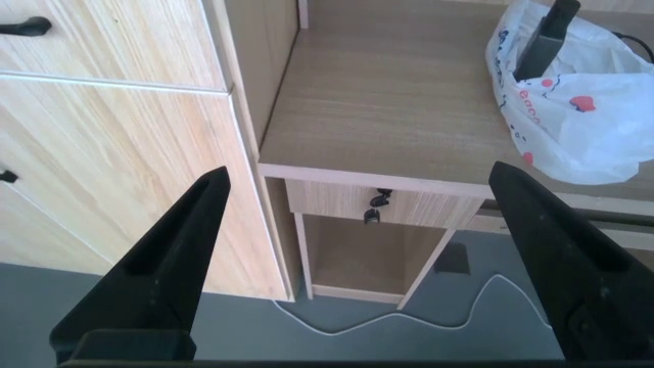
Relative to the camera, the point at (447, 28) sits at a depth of 641 mm.
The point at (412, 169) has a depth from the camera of 444 mm.
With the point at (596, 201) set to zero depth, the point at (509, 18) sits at 71 mm.
